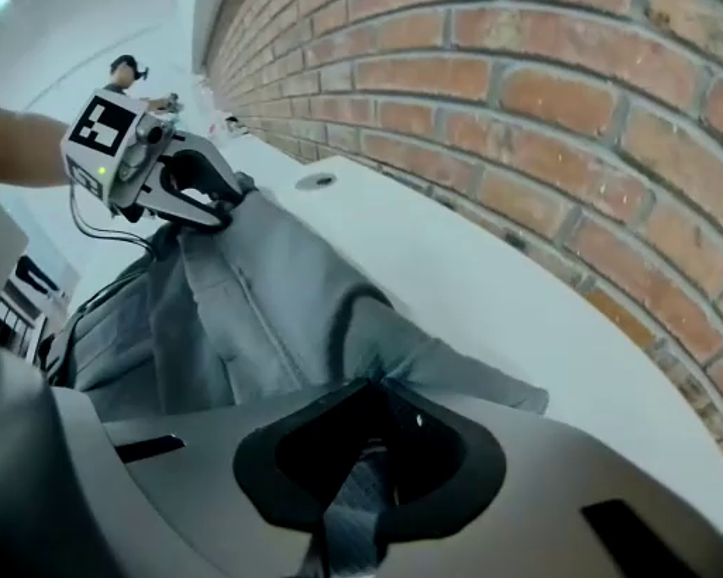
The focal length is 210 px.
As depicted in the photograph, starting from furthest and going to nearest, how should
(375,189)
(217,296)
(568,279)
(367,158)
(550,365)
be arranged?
(367,158), (375,189), (568,279), (217,296), (550,365)

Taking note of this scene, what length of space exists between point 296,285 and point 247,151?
2.265ft

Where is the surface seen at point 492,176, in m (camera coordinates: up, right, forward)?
(0.131, 0.152, 0.203)

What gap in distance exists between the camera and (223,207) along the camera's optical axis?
0.220 m

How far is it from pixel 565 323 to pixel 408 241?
161 millimetres

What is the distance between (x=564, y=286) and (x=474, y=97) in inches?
8.60

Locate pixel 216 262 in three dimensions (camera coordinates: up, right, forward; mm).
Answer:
(23, -135, 177)

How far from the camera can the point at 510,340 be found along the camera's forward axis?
0.131 meters

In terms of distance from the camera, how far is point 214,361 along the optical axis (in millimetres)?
133

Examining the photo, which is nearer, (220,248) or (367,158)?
(220,248)

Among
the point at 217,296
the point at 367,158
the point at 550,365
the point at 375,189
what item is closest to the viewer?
the point at 550,365

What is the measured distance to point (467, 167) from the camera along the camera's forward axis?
0.223m

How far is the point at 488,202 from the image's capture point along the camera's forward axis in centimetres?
22.7

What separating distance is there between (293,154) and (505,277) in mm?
726

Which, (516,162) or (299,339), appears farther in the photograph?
(516,162)

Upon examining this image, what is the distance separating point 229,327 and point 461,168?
0.300 metres

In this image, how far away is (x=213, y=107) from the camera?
0.580 m

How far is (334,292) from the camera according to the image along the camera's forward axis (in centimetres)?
14.0

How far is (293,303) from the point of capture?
5.61 inches

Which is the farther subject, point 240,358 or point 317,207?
point 317,207

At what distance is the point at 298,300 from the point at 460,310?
119 millimetres

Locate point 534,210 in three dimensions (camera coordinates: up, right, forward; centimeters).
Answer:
(8.6, 19.1, 18.4)

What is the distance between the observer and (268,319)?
14.2 cm
